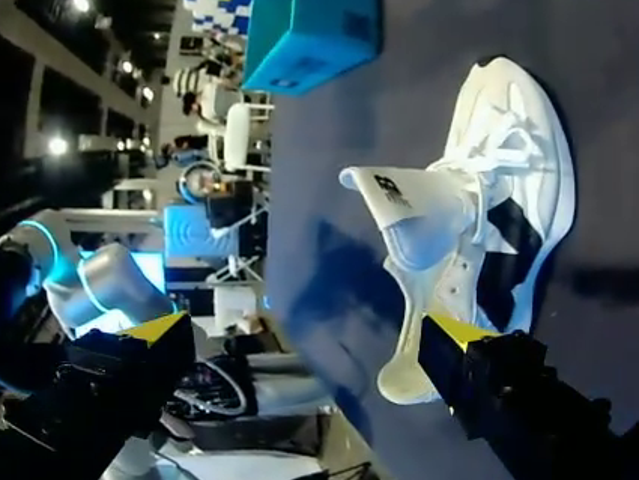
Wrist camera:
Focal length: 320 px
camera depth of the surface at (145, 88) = 18.5 ft
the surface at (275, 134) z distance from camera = 3.0 ft
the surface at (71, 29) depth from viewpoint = 13.1 ft
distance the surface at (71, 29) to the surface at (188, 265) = 19.1 ft
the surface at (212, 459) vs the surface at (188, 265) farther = the surface at (188, 265)
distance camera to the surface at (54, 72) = 12.9 ft
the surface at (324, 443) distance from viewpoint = 8.4 ft
